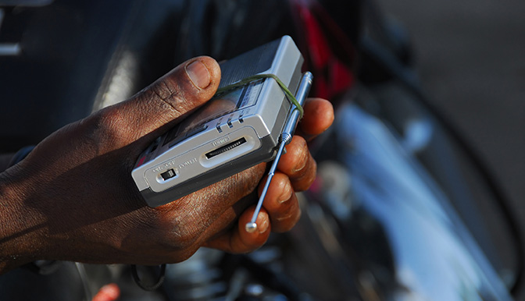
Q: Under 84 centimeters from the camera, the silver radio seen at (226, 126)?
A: yes
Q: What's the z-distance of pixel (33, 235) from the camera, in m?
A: ~0.436 meters
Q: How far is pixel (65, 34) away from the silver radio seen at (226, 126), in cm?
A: ~18.2 centimeters
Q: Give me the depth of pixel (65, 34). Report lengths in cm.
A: ~53.3 centimeters
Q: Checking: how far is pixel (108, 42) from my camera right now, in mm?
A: ~528 millimeters
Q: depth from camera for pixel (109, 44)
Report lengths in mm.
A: ~527 millimeters
